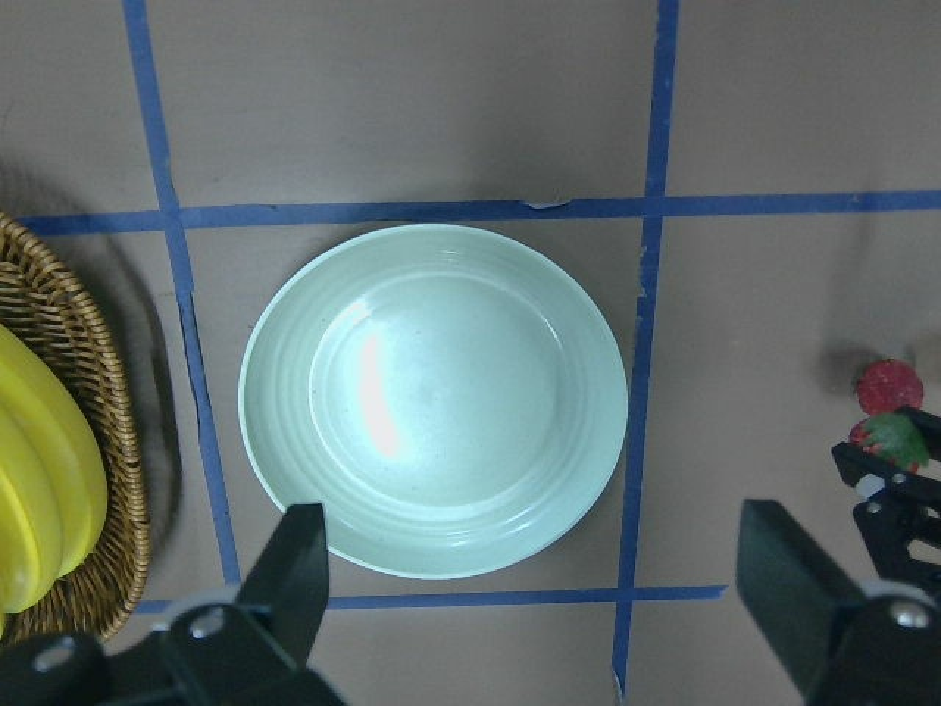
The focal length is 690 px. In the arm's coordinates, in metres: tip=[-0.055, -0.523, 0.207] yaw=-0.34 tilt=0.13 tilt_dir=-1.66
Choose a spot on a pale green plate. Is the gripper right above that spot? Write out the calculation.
Pale green plate: at (434, 399)
Spot straight below the gripper: (499, 299)
Offset right in the image ≈ -0.036 m
Offset up in the image ≈ -0.055 m
Image right, in the arm's axes = (cos(yaw), sin(yaw)) = (cos(-0.34), sin(-0.34)) = (0.943, -0.333)
Image up, in the arm's axes = (-sin(yaw), cos(yaw)) = (0.333, 0.943)
Move = offset right * image right + offset up * image up = -0.036 * (0.943, -0.333) + (-0.055) * (0.333, 0.943) = (-0.052, -0.040) m
Target = tip + move = (-0.055, -0.523) + (-0.052, -0.040) = (-0.107, -0.563) m
Distance to move = sqrt((-0.052)^2 + (-0.040)^2) = 0.066 m
Lined up (within 0.02 m)? 0.066 >= 0.02, so no
